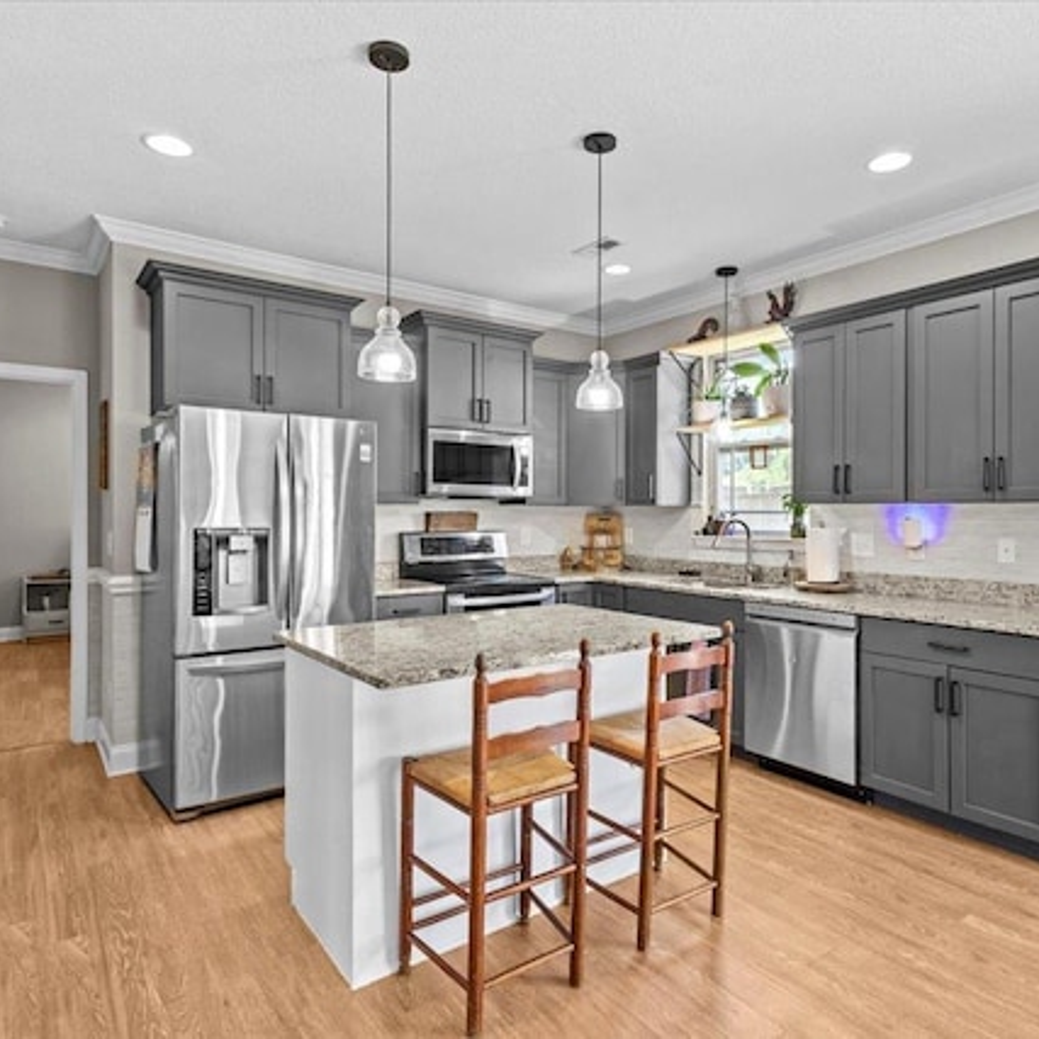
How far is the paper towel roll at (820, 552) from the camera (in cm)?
413.7
